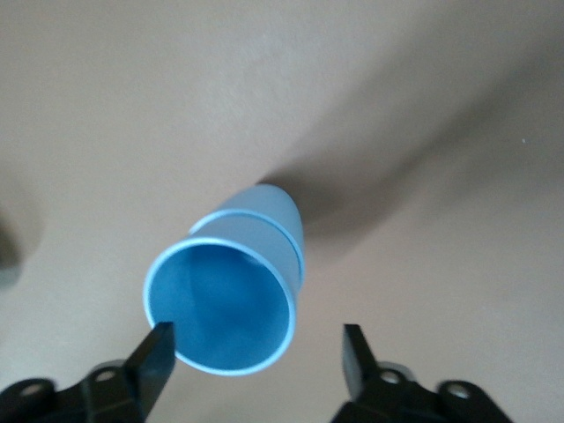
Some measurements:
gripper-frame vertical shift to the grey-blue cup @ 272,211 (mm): up by 55
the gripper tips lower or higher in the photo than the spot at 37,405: higher
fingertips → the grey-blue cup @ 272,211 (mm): 76
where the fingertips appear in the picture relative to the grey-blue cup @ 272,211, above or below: below
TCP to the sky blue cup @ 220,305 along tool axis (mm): 47
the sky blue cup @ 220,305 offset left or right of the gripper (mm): left by 28
